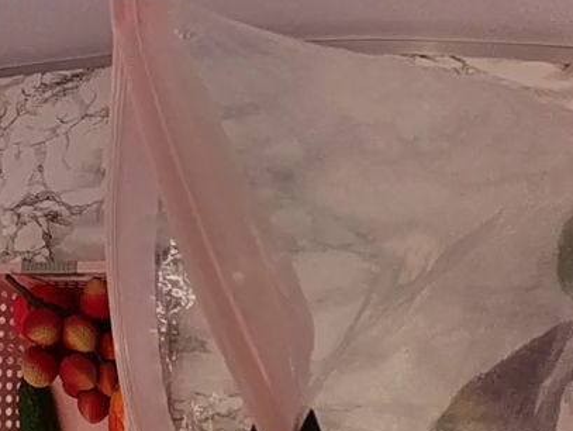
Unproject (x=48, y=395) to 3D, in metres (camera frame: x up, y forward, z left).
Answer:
(-0.206, 0.479, 0.265)

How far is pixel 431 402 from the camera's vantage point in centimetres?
30.2

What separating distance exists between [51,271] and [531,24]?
1.736 ft

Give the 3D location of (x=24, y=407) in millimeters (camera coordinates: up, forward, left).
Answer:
(-217, 456, 286)

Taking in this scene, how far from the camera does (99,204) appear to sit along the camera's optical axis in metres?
0.537

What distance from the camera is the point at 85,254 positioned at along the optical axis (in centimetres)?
52.4

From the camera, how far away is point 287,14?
48.9cm

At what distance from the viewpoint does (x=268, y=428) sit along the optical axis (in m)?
0.084

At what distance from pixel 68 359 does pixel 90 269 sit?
3.52 inches

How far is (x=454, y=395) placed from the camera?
300 millimetres

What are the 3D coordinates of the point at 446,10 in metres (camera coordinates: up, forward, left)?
(0.199, 0.430, -0.159)

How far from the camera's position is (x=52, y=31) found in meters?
0.582

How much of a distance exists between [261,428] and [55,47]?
69.5cm

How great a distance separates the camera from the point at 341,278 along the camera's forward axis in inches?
12.59

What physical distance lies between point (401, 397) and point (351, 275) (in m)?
0.090

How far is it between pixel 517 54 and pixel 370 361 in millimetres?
337

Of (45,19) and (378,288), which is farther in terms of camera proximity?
(45,19)

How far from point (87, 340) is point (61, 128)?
12.33 inches

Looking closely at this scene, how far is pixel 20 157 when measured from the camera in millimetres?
606
